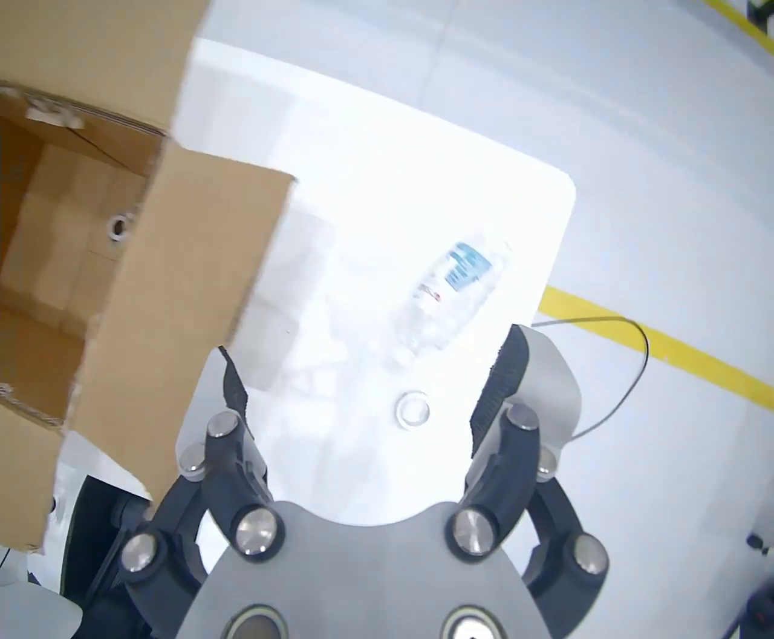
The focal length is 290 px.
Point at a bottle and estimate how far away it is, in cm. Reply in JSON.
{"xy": [455, 287], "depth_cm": 32.0}
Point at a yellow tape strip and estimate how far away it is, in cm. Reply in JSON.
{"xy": [560, 305], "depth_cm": 95.3}
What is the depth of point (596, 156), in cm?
97.8
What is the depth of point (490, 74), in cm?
96.3
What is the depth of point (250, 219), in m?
0.173
